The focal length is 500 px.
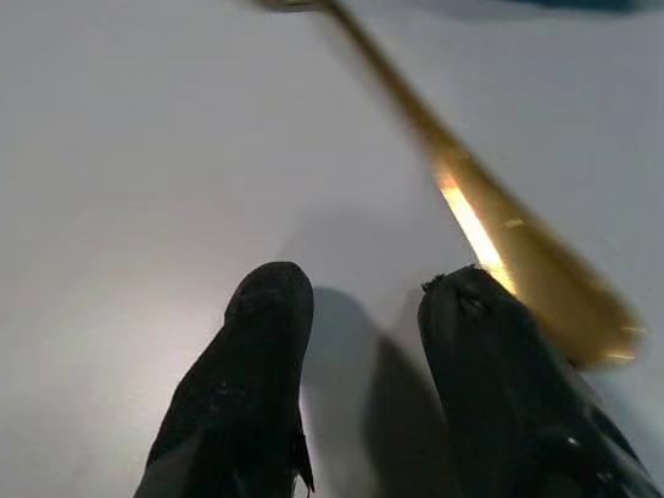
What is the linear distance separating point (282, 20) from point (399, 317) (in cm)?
9.6

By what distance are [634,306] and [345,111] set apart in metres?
0.081

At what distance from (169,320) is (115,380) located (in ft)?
0.059

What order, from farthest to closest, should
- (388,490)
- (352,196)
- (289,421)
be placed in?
(352,196) > (388,490) > (289,421)

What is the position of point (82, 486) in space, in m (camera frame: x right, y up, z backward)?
(-0.053, -0.051, -0.104)

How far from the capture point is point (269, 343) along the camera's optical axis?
0.241 ft

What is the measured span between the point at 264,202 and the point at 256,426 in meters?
0.073

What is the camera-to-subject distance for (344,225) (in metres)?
0.120

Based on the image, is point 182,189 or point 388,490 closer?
point 388,490

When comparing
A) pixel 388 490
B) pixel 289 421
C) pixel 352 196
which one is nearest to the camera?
pixel 289 421

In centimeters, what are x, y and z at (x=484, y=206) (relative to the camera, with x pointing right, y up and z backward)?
(3.5, 1.0, -11.5)

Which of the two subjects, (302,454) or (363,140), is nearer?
(302,454)

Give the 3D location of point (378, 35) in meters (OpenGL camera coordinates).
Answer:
(0.013, 0.059, -0.137)

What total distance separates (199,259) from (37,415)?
0.168 feet

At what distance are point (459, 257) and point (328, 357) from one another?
36mm

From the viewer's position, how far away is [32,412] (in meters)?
0.114

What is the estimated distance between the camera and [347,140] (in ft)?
0.419

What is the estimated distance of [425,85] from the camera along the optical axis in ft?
0.423

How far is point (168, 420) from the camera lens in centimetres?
6.3

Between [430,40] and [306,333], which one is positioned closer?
[306,333]

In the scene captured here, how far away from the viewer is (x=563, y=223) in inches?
4.30

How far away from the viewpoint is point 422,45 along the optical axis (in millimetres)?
133

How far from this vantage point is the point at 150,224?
128 millimetres
